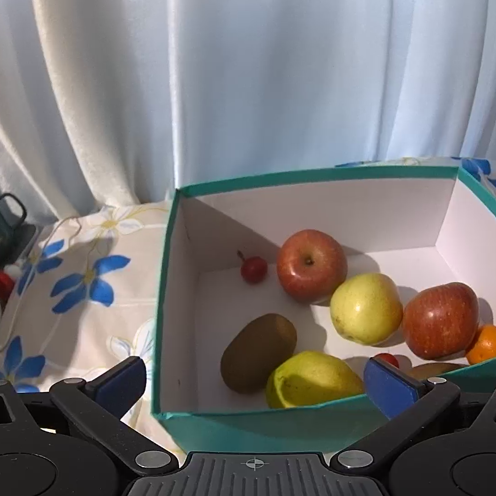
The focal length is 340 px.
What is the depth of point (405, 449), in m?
0.064
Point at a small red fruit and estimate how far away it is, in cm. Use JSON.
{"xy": [253, 269], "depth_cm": 33.4}
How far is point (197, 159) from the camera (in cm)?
43.7
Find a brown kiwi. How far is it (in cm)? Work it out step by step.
Location: (266, 341)
Edge pixels: (228, 387), (286, 318)
Apparent size = sqrt((286 - 228)**2 + (387 - 318)**2) = 90 px
Real size ~ 7.0 cm
Depth = focal length * real size / apparent size = 340 * 7.0 / 90 = 26.4 cm
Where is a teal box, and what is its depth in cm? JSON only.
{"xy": [424, 227], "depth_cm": 34.5}
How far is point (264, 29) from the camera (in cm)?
33.3
